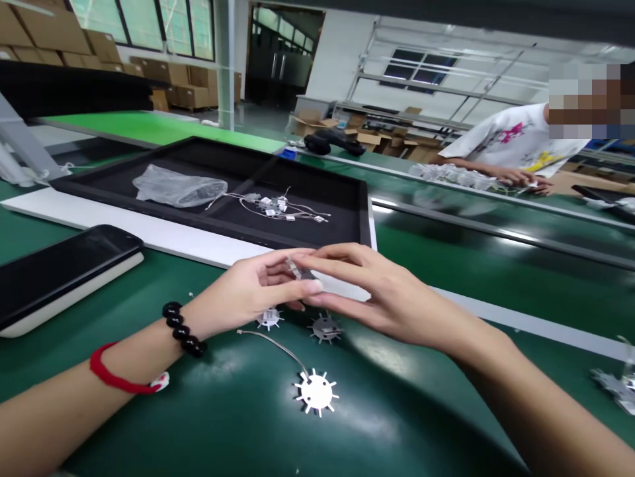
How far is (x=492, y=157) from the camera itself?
1.141 m

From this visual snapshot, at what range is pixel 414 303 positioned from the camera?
167mm

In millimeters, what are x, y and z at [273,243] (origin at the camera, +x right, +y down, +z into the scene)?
(-70, 11, 312)

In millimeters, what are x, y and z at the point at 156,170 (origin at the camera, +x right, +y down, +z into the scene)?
(-318, -177, 352)

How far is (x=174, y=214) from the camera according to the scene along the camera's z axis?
297mm

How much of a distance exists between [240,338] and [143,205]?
0.304 m

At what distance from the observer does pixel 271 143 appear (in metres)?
0.754

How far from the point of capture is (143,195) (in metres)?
0.304

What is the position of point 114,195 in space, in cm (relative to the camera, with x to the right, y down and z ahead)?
(-34.0, -9.6, 28.7)

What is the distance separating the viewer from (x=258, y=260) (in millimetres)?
187

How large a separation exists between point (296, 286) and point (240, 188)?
1.137ft

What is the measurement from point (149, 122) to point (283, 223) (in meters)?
0.878

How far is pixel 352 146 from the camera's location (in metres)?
0.896

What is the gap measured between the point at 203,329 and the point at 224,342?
0.334ft

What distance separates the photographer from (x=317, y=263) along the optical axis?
17.5 centimetres

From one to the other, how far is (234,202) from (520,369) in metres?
0.416

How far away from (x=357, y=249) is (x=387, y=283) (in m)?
0.047

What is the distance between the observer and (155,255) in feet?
0.858
